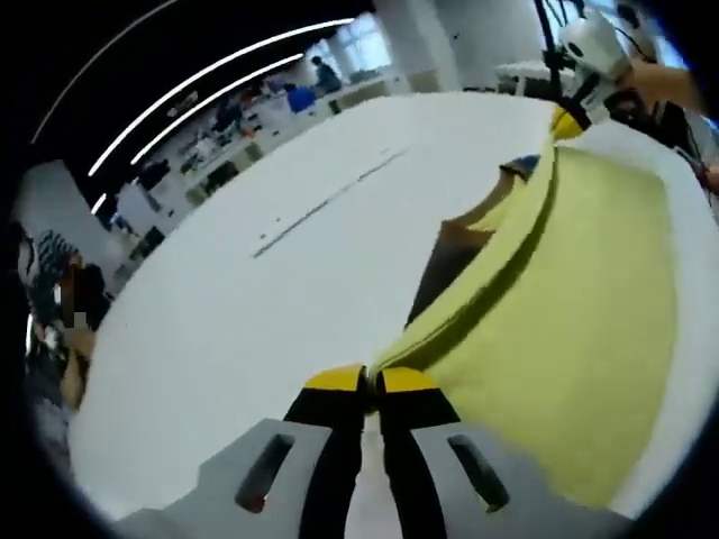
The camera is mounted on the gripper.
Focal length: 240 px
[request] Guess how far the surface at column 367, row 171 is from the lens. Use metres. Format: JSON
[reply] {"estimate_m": 0.32}
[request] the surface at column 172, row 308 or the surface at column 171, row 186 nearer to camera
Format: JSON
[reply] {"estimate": "surface at column 172, row 308"}
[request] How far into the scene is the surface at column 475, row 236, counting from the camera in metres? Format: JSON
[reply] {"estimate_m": 0.17}
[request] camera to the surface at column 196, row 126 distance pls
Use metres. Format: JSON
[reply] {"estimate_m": 3.82}
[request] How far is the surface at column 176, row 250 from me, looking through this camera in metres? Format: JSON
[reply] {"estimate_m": 0.44}
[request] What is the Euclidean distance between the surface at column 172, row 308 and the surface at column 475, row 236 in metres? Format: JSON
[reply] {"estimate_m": 0.41}
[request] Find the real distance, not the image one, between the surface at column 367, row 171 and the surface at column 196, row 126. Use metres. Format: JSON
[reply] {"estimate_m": 6.26}
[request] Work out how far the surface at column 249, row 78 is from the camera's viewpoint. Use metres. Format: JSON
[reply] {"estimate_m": 3.85}
